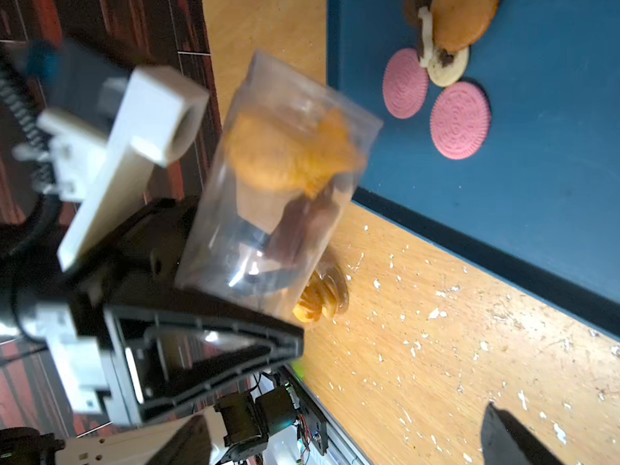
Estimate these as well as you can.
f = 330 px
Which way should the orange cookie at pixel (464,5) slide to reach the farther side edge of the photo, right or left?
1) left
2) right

1) left

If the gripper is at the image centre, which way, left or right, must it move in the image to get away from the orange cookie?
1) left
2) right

1) left

